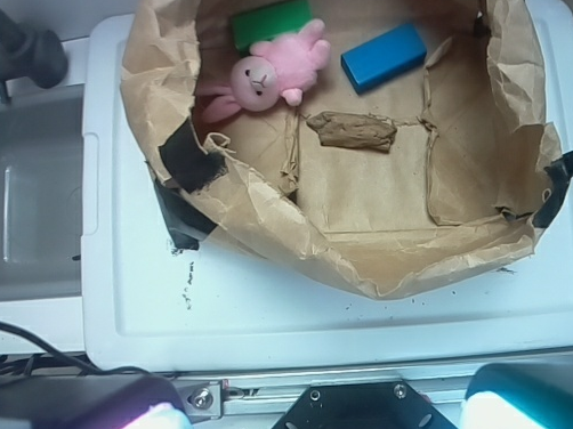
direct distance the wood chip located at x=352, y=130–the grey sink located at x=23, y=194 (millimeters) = 291
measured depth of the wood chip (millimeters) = 286
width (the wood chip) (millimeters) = 28
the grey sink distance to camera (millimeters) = 317
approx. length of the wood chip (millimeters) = 67
